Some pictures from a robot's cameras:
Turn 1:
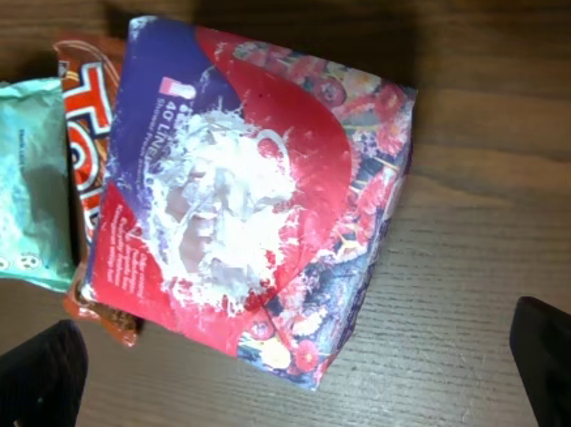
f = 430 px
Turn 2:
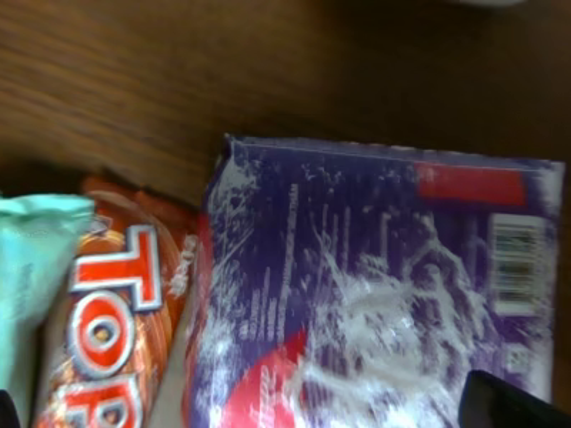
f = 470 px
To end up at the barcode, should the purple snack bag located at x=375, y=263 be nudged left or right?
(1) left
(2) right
2

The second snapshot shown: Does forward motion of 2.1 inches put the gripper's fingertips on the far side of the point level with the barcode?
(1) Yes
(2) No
2

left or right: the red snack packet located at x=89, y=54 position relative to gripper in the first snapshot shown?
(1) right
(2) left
2

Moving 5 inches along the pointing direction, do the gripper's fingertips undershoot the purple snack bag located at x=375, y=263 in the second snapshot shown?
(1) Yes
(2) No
2

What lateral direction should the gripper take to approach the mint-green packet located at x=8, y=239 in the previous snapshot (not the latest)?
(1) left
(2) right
1

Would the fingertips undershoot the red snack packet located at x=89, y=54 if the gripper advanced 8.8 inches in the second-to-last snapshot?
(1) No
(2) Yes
1

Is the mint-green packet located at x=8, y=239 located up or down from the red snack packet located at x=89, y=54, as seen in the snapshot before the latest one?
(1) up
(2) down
2

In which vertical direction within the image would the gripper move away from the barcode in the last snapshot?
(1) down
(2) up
1

